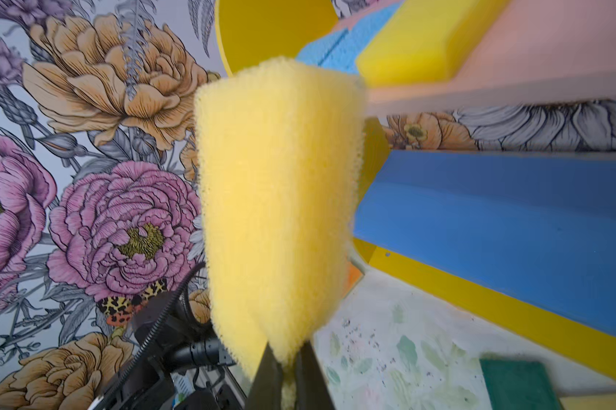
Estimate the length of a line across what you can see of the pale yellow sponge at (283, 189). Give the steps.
True size ≈ 8.6 cm
Endpoints: (277, 58), (293, 360)
Size in the image = sqrt((293 - 277)^2 + (360 - 58)^2) = 302 px
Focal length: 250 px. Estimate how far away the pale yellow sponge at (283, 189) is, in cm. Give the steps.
Distance = focal length * true size / size in the image = 250 * 8.6 / 302 = 7.1 cm
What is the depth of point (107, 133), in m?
0.551
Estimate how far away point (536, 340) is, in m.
0.344
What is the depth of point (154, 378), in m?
0.360
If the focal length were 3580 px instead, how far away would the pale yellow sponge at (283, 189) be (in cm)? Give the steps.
Distance = focal length * true size / size in the image = 3580 * 8.6 / 302 = 101.9 cm
